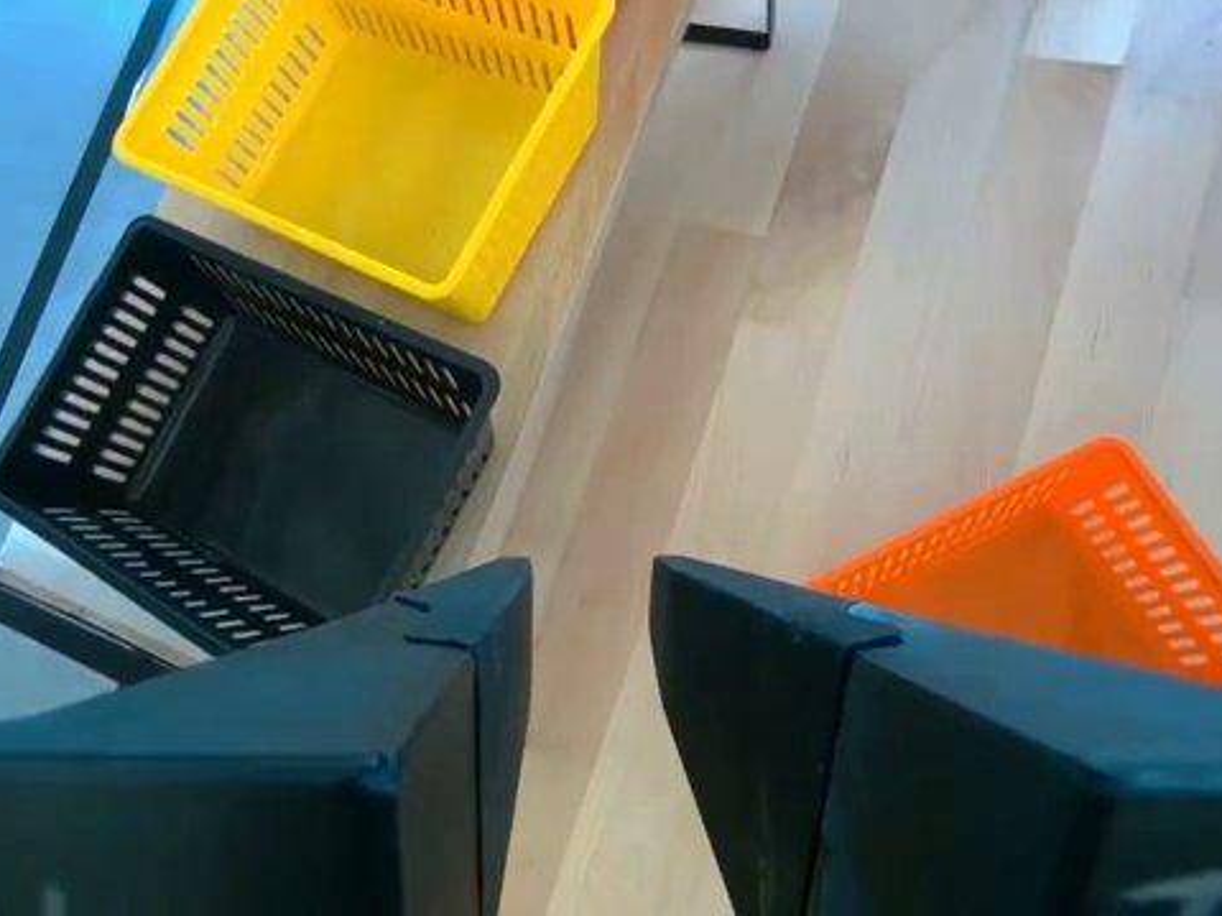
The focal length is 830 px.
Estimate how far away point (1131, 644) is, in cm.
34.6
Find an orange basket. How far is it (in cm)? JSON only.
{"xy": [1070, 562], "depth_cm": 36.1}
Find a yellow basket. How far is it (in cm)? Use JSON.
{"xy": [378, 121], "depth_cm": 33.9}
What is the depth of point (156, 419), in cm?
32.9
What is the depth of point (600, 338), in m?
0.448
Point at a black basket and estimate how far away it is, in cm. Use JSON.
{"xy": [241, 458], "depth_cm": 32.4}
